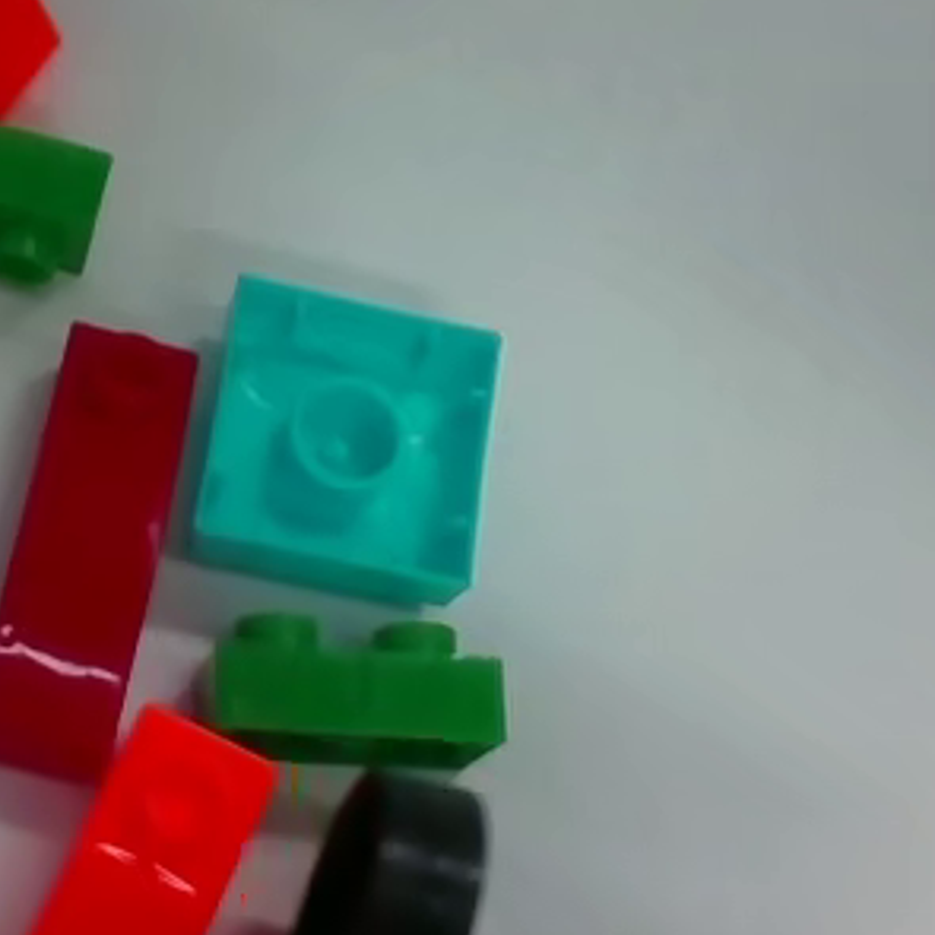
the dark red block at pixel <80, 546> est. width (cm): 1.6
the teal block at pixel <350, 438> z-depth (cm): 21.8
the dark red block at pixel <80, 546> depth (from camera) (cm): 20.7
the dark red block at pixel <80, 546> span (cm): 4.9
